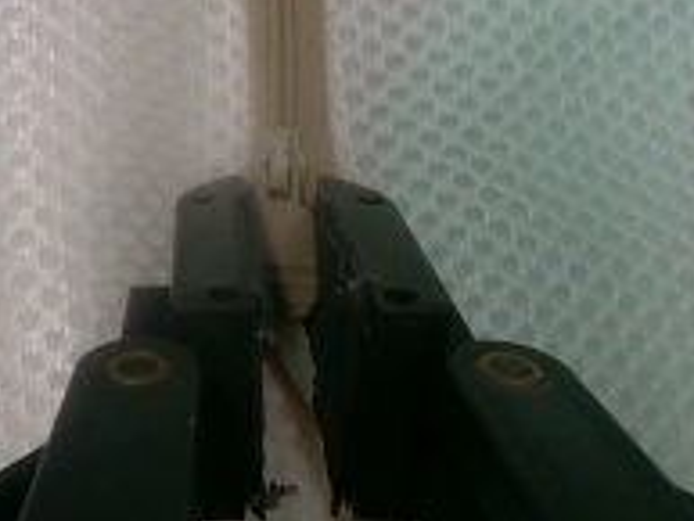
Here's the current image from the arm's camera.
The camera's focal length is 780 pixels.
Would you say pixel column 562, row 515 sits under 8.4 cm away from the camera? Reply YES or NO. YES
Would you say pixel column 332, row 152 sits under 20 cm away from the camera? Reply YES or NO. YES
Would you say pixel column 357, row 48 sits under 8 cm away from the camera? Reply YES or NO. NO
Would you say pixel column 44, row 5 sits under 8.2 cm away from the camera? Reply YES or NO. NO
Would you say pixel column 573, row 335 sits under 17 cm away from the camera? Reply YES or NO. YES
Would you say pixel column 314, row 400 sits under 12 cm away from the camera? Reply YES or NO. YES
